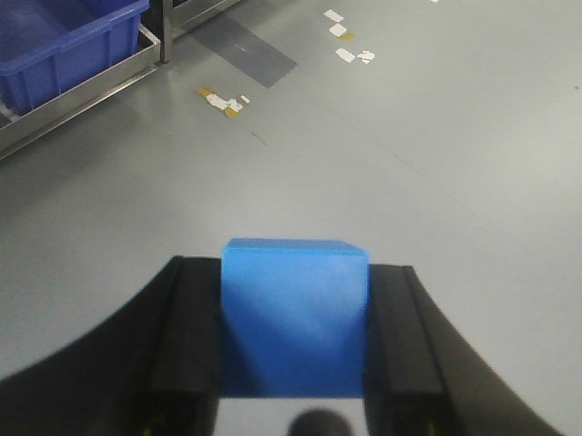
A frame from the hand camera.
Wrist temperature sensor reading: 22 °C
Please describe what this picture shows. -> The picture shows a blue object between the dark jaws of a gripper, above a smooth grey floor with small yellow and white markings and part of a blue container beside a metal frame at the upper left.
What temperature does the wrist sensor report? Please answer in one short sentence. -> The wrist sensor reports a temperature of 22 °C.
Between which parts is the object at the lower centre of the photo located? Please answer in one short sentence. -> The blue object is located between the two dark jaws of the gripper.
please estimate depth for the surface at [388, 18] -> 186.5 centimetres
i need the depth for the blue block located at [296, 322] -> 12.7 centimetres
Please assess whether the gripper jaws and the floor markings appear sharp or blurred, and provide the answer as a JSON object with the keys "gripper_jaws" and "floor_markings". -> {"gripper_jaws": "blurred", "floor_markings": "sharp"}
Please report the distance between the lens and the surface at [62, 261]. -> 108.7 centimetres
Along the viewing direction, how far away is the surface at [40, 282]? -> 105.2 centimetres
